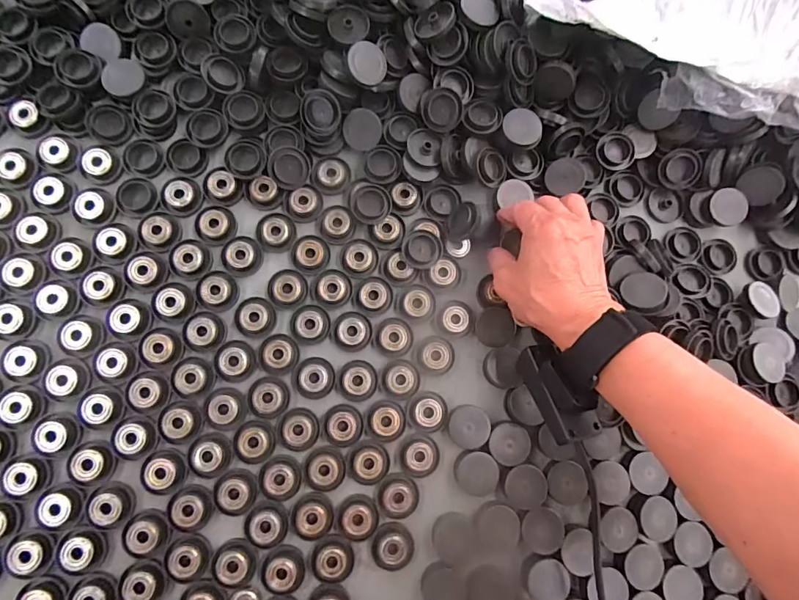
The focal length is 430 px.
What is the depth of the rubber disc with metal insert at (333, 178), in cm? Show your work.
Endpoints: (311, 176), (350, 176)
Physical span ≈ 3.3 cm
Apparent span = 350 − 311 = 39 px
Distance = focal length × physical span ÷ apparent span = 430 × 3.3 ÷ 39 = 36.4 cm
